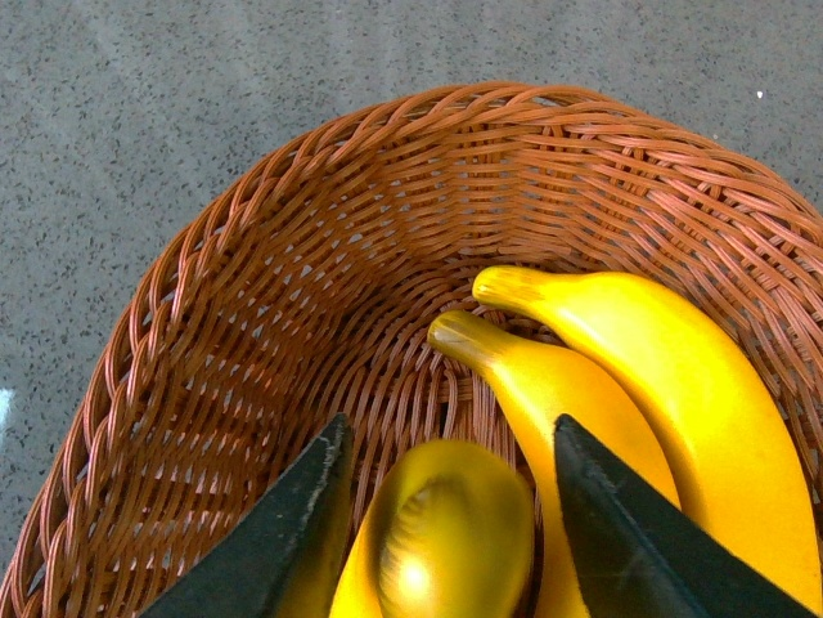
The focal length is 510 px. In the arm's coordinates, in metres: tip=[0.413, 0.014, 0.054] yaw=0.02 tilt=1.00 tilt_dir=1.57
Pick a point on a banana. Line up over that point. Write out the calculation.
Banana: at (443, 533)
Where the gripper would land: (446, 441)
Gap right in the image ~ -0.002 m
Gap up in the image ~ -0.019 m
Image right, in the arm's axes = (cos(yaw), sin(yaw)) = (cos(0.02), sin(0.02)) = (1.000, 0.020)
Image up, in the arm's axes = (-sin(yaw), cos(yaw)) = (-0.020, 1.000)
Move = gap right * image right + gap up * image up = -0.002 * (1.000, 0.020) + (-0.019) * (-0.020, 1.000) = (-0.002, -0.019) m
Target = tip + move = (0.413, 0.014) + (-0.002, -0.019) = (0.411, -0.005) m
Distance to move = sqrt((-0.002)**2 + (-0.019)**2) = 0.019 m
Lined up to begin with (within 0.02 m)? 0.019 < 0.02, so yes
